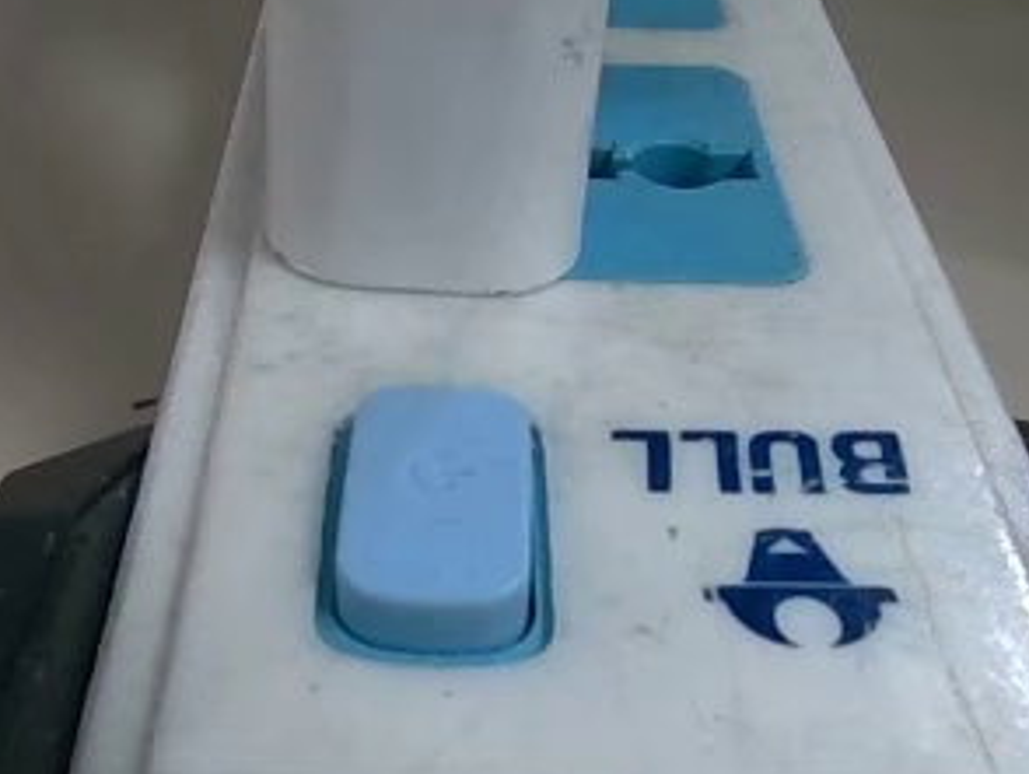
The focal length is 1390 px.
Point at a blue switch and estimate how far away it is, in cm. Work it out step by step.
Location: (439, 488)
Edge pixels: (334, 521), (537, 521)
Span in pixels = 537 - 334 = 203 px
Actual span ≈ 1.1 cm
Distance from the camera = focal length · actual span / span in pixels = 1390 · 1.1 / 203 = 7.5 cm
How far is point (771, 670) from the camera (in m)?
0.074
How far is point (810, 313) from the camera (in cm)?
9.6
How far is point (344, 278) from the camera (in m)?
0.095
